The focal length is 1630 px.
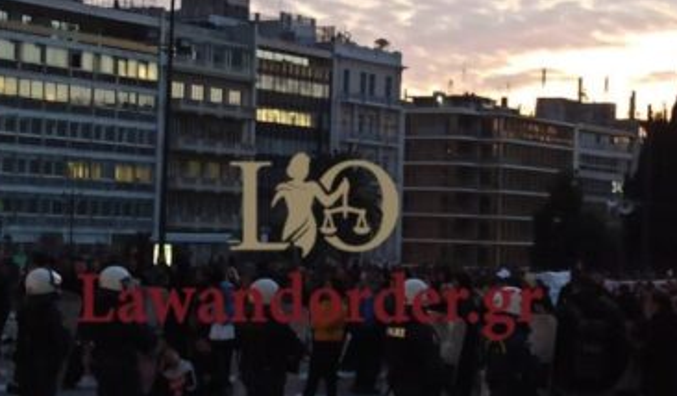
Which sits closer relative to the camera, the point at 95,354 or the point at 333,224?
the point at 95,354

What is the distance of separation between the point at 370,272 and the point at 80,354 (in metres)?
6.59

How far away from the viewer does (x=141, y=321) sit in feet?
48.0

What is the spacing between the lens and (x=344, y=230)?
24423 mm

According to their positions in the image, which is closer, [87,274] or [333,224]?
[87,274]

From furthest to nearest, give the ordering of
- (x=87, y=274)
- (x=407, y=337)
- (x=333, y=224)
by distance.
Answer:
(x=333, y=224)
(x=87, y=274)
(x=407, y=337)

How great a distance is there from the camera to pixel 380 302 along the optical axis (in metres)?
20.6

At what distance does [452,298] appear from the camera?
15.8m

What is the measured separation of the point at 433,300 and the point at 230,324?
225 inches

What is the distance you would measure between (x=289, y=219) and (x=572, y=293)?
8538mm

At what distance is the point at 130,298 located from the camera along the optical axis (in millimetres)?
14790

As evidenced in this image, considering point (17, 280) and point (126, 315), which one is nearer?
point (126, 315)

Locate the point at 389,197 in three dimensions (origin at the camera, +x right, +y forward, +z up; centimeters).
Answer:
(63, 2000, 1)

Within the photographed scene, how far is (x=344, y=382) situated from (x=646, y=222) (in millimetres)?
40310

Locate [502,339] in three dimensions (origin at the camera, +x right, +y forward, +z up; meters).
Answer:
(1.31, 13.03, -1.13)

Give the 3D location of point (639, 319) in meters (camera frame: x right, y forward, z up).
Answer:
(3.01, 16.29, -1.21)

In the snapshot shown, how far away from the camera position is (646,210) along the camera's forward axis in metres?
64.3

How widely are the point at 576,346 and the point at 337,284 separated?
29.6ft

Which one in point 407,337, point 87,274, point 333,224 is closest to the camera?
point 407,337

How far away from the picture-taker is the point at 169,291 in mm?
20308

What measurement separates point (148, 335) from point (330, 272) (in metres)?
10.1

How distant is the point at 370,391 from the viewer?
22622mm

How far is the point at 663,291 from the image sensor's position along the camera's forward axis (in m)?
15.9
